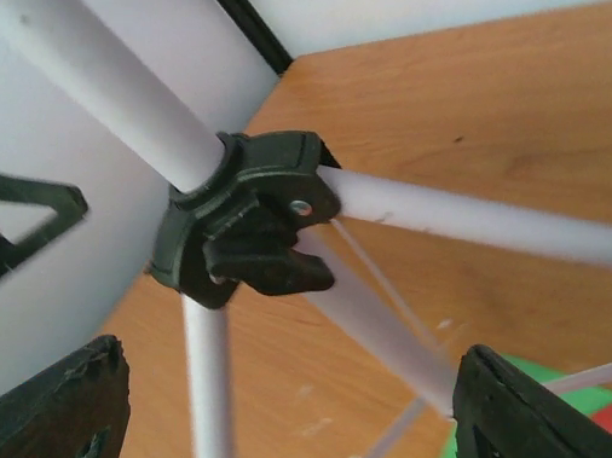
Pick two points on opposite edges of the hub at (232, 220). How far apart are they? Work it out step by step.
True size ≈ 5.2 cm
Endpoints: (160, 223), (335, 217)
Size in the image = √((335 - 160)² + (223 - 217)²) = 175 px
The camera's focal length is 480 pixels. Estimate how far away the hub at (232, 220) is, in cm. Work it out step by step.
Distance from the camera = focal length × true size / size in the image = 480 × 5.2 / 175 = 14.3 cm
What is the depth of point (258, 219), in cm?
13.2
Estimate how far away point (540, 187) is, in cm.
35.1
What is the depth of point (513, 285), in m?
0.317
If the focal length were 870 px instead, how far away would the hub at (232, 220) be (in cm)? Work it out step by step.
Distance from the camera = focal length × true size / size in the image = 870 × 5.2 / 175 = 25.9 cm
